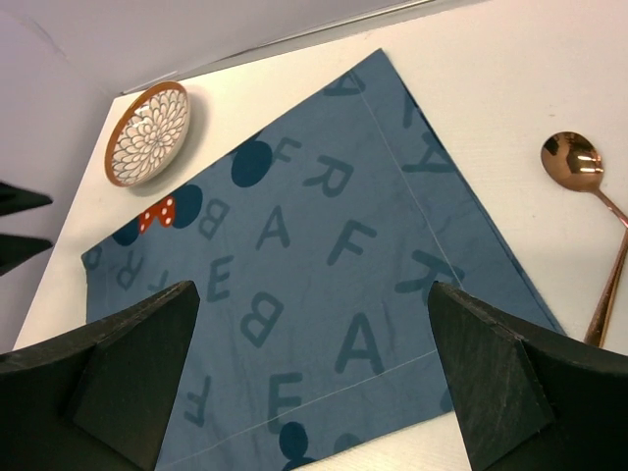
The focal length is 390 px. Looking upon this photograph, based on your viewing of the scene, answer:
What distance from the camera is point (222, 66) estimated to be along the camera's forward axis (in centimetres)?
68.3

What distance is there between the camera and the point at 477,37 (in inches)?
16.88

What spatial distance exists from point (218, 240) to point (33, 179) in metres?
0.496

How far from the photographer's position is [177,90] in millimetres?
666

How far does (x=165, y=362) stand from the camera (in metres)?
0.118

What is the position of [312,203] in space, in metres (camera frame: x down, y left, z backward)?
(-0.036, -0.002, -0.460)

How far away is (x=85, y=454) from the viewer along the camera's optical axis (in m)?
0.079

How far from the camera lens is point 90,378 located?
8.0 centimetres

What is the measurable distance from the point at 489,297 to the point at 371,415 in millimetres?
146

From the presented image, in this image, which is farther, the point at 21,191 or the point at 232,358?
the point at 21,191

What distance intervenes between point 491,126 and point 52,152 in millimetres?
811

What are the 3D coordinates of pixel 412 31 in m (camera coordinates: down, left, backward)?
(-0.253, -0.128, -0.480)

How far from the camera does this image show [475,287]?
1.106ft

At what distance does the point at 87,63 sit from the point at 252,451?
822mm

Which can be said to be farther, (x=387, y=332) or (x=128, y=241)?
(x=128, y=241)

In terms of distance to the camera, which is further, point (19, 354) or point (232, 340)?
point (232, 340)

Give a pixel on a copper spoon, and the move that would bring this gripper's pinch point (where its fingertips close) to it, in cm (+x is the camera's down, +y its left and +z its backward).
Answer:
[573, 163], offset (-7.9, -21.7, -16.7)

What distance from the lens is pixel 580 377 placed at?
0.206ft
